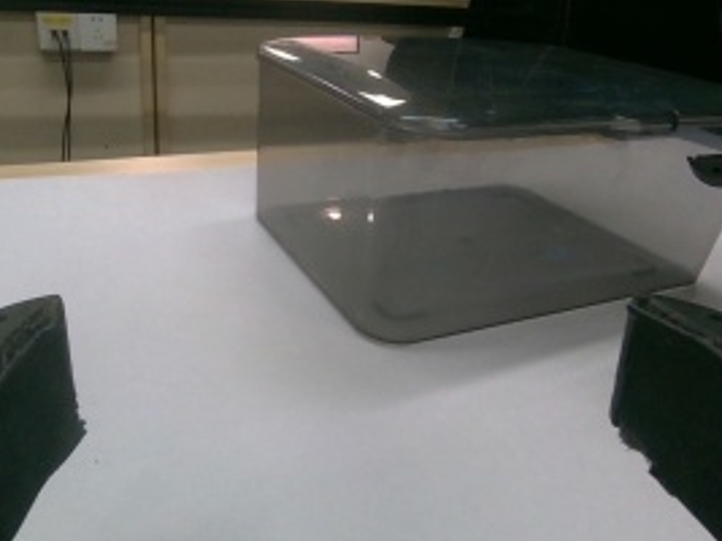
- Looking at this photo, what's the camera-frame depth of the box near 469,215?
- about 9.6 in
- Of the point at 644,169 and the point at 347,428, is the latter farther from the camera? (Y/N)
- N
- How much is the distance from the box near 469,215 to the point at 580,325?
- about 3.8 in
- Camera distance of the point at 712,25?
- about 52.8 in
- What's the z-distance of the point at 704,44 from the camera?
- about 53.4 in
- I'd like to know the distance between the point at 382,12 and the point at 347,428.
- about 49.5 in
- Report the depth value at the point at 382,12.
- about 51.4 in
